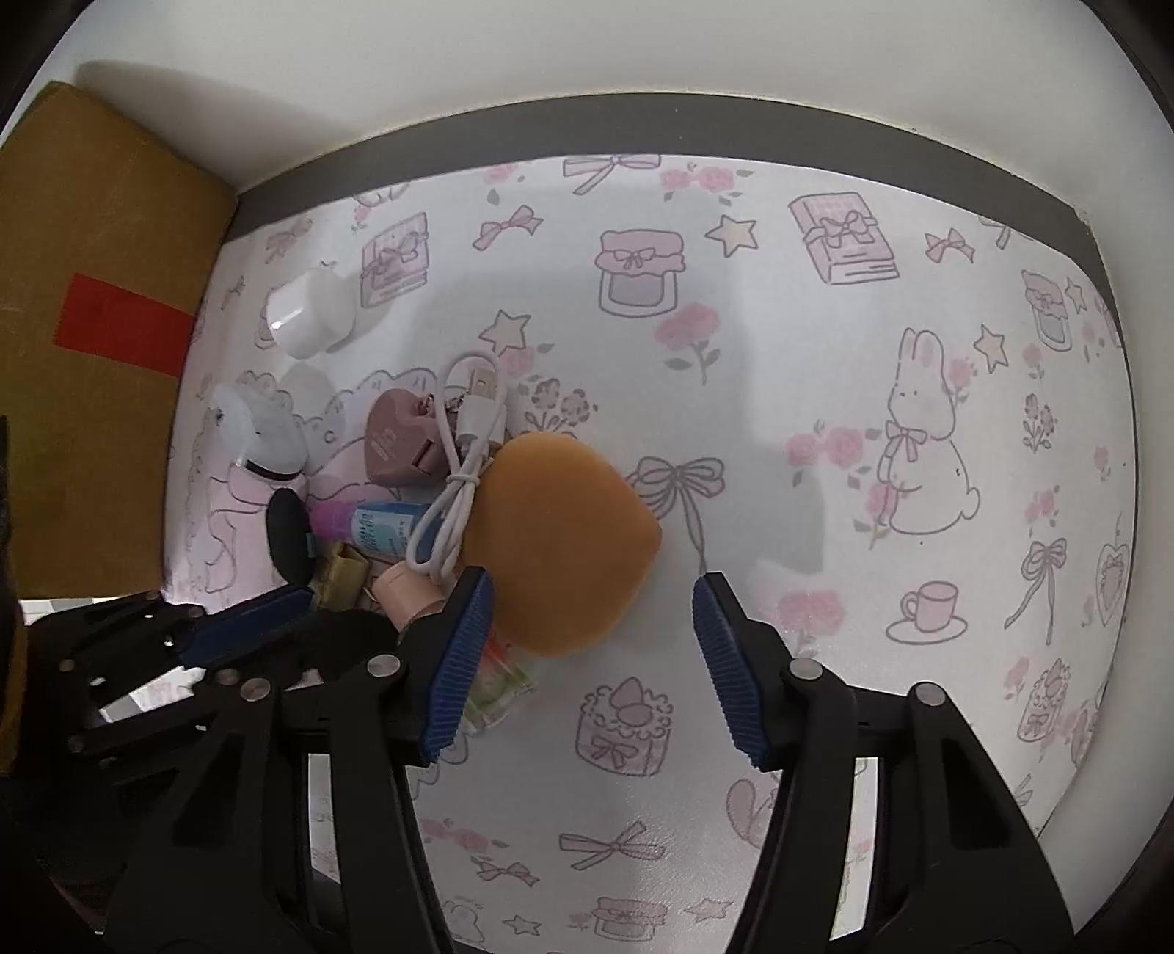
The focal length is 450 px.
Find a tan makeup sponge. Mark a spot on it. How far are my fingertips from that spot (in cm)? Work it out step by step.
Where the fingertips would meet: pixel (588, 590), depth ≈ 12.9 cm
Tan makeup sponge: pixel (564, 538), depth ≈ 12.5 cm
Ahead = object depth − fingertip depth = 12.5 − 12.9 = -0.4 cm
Right of the fingertips ≈ -0.7 cm
Down from the fingertips ≈ -1.6 cm
Distance = √(ahead² + right² + down²) = √((-0.4)² + (-0.7)² + (-1.6)²) = 1.8 cm
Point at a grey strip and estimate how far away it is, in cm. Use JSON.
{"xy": [690, 124], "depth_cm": 15.3}
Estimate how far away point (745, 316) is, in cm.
14.1
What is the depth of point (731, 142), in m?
0.148
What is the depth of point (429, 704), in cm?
6.8
